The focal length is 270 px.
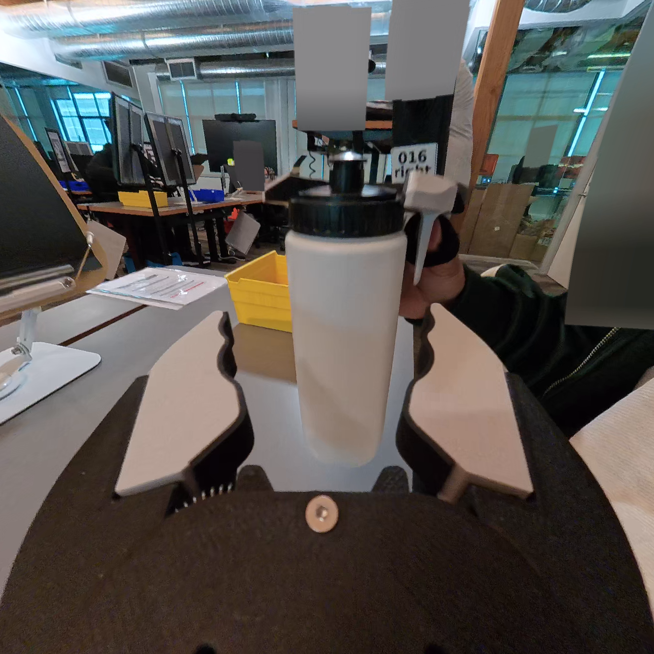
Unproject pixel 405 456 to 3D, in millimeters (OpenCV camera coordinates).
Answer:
(21, 35, 74)

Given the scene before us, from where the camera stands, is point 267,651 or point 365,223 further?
point 365,223

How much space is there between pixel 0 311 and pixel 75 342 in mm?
206

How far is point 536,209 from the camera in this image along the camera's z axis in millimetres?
3867

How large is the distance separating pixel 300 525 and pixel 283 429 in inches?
12.03

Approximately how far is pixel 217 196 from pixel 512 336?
10.214ft

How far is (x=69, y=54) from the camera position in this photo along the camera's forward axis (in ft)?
16.229

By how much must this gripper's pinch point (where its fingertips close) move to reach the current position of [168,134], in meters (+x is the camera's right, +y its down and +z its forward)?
(-0.821, -0.987, 1.276)

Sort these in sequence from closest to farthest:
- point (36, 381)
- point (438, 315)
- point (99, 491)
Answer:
1. point (99, 491)
2. point (438, 315)
3. point (36, 381)

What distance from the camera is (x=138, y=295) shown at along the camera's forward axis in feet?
2.159

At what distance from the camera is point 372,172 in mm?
2403

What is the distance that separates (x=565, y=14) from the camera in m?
2.751

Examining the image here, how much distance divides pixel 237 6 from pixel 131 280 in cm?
507.7

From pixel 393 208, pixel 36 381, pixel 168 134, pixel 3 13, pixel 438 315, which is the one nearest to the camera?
pixel 438 315

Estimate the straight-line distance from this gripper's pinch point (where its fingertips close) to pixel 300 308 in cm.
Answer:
2.0

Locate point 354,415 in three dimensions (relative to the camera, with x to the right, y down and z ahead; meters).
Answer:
(0.019, 0.060, 0.186)

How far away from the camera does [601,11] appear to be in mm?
2702

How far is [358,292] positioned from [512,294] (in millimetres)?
231

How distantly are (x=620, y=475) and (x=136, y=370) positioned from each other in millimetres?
556

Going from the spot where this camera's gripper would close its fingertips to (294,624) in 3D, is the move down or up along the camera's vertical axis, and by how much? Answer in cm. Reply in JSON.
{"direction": "down", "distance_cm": 5.1}

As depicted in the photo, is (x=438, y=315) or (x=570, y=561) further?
(x=438, y=315)

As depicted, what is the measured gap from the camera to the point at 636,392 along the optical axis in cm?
22.3

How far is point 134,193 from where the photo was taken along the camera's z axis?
2.165m

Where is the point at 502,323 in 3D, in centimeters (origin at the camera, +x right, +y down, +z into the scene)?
(18.6, -0.4, 29.0)

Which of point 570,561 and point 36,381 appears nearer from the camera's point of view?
point 570,561

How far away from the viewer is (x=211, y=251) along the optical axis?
3.311m

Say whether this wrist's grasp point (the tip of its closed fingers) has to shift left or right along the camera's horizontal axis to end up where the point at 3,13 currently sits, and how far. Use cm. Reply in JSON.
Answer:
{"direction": "left", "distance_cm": 501.7}
